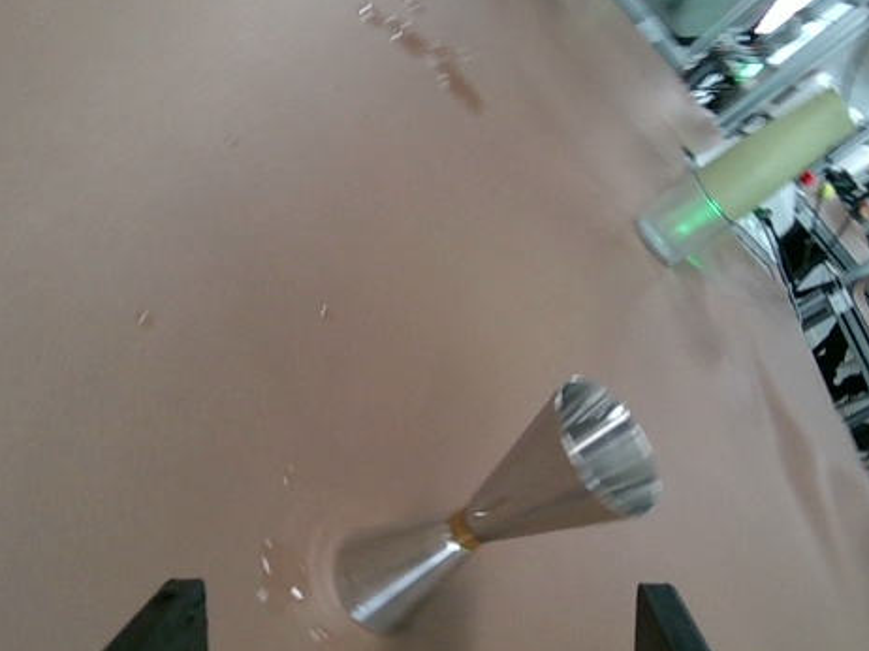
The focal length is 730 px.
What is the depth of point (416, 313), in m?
0.40
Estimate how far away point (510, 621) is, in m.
0.32
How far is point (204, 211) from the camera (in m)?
0.32
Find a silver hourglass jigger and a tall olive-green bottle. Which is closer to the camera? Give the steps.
Silver hourglass jigger: pixel (495, 508), depth ≈ 23.3 cm
Tall olive-green bottle: pixel (749, 172), depth ≈ 73.8 cm
Depths: 23.3 < 73.8
Closer to the camera: silver hourglass jigger
